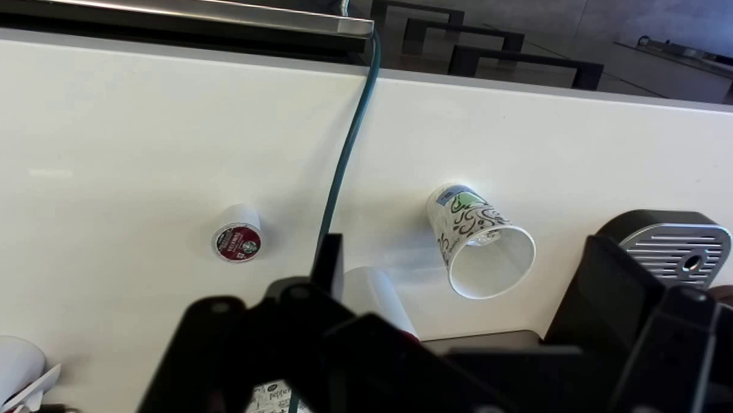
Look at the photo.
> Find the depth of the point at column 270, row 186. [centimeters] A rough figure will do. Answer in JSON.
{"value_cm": 46}
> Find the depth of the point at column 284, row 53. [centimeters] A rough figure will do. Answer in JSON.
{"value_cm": 47}
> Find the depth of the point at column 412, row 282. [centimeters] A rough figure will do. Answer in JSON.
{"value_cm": 57}
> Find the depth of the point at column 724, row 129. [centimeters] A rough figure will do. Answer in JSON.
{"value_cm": 54}
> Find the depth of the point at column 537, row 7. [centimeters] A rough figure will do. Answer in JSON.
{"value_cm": 168}
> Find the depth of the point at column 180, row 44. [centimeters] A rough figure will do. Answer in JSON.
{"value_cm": 45}
